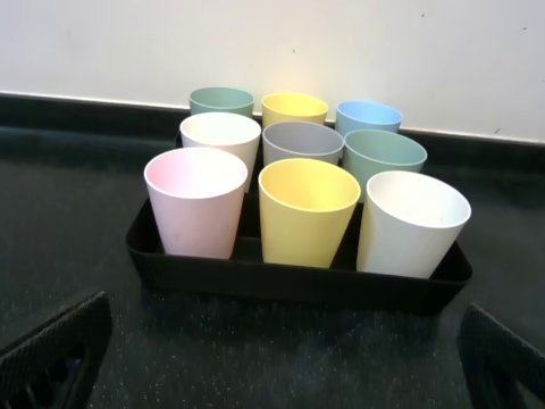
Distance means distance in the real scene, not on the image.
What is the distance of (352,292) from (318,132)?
0.549ft

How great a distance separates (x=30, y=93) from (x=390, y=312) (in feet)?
1.763

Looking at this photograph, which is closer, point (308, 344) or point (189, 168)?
point (308, 344)

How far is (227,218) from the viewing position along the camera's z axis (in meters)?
0.275

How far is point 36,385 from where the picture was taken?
70 mm

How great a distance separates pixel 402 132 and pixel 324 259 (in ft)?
0.915

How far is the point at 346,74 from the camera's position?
18.10 inches

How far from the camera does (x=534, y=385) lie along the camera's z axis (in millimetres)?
70

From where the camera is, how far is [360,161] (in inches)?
13.25

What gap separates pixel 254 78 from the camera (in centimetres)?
47.5

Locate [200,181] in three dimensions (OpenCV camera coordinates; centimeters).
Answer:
(-6.2, -2.0, 31.6)

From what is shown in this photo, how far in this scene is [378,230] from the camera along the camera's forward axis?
269 mm

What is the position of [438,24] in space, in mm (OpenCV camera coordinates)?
(193, -209, 427)

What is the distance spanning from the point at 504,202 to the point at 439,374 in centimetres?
29.6

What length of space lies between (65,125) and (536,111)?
63.6 centimetres

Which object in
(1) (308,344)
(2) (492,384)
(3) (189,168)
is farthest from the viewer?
(3) (189,168)

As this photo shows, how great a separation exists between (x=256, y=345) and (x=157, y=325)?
0.072m

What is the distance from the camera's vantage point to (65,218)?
35.8cm

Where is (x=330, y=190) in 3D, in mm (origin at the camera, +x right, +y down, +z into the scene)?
(49, -12, 309)

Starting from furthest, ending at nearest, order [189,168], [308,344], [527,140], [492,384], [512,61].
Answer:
[527,140]
[512,61]
[189,168]
[308,344]
[492,384]

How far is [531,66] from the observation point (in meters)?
0.448

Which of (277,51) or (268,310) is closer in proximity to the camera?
(268,310)

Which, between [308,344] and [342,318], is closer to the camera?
[308,344]
